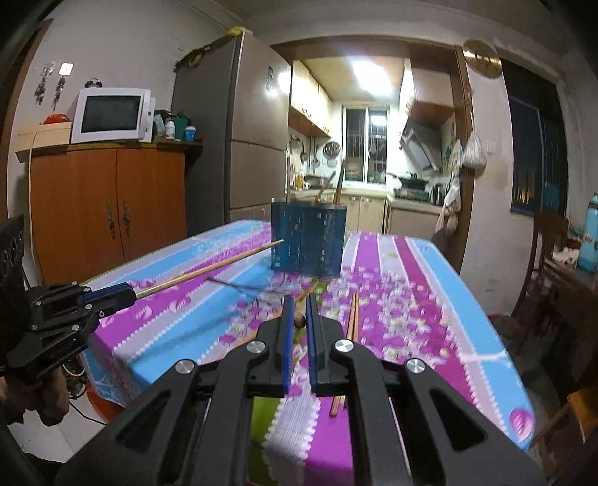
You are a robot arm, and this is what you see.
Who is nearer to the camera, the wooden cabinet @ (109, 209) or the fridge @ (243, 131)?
The wooden cabinet
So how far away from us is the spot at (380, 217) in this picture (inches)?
121.1 inches
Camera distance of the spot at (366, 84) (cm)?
241.7 centimetres
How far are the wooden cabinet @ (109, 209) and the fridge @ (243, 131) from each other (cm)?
74.6 centimetres
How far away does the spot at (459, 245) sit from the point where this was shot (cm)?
133.5 centimetres
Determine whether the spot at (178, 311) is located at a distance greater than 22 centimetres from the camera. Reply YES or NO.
YES
